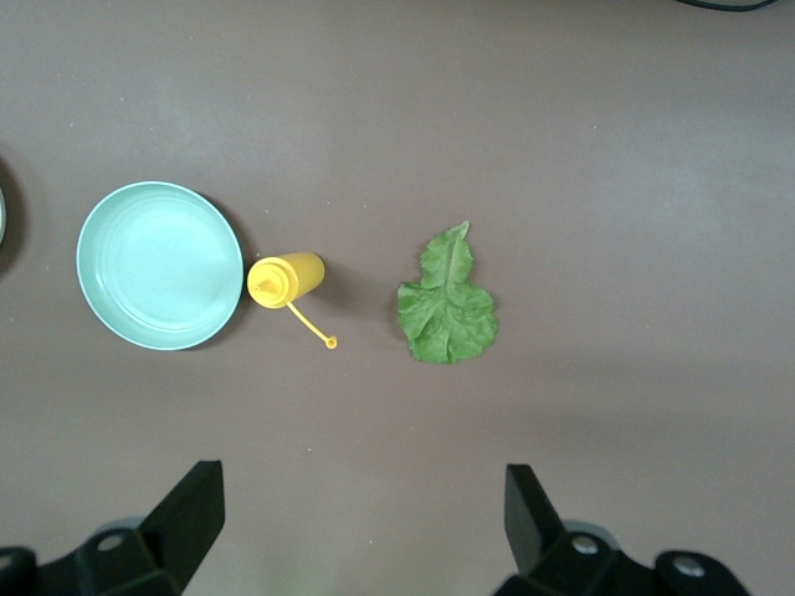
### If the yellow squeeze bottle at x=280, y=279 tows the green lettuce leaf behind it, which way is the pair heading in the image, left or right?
left

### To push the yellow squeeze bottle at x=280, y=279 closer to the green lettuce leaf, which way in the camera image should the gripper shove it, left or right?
right

